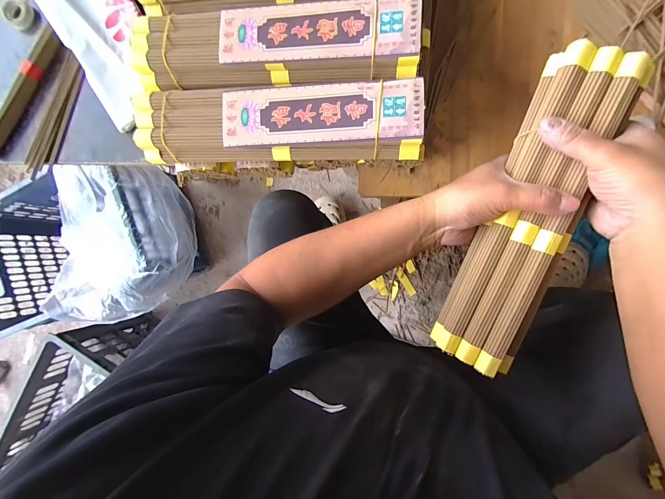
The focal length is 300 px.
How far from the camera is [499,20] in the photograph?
0.404m

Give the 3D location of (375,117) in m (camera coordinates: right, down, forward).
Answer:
(0.043, -0.132, 0.301)

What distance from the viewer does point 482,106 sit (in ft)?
1.334

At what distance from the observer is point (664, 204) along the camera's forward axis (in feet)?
0.753

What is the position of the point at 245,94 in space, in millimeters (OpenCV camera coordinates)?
(-93, -165, 320)

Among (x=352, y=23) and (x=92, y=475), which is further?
(x=352, y=23)

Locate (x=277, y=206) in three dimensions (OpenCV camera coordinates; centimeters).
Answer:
(-7.4, -5.7, 40.1)

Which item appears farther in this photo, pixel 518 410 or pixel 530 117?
pixel 518 410

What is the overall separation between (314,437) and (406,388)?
0.134 meters

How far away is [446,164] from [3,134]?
0.701 metres

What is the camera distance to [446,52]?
1.354ft

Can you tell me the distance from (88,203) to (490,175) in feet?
2.704

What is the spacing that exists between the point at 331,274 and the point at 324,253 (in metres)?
0.026

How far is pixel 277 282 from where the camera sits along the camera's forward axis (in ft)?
1.060

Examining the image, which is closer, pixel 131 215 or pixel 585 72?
pixel 585 72

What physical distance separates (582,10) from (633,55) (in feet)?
0.628

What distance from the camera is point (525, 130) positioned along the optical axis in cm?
30.8

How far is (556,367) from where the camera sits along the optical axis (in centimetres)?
38.2

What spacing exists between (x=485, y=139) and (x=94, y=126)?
0.575 m

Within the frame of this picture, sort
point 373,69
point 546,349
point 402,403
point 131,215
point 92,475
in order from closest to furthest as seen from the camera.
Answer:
point 92,475, point 402,403, point 373,69, point 546,349, point 131,215

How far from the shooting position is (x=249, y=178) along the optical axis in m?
0.904

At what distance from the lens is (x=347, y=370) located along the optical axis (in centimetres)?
29.2

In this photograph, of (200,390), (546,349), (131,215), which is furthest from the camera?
(131,215)
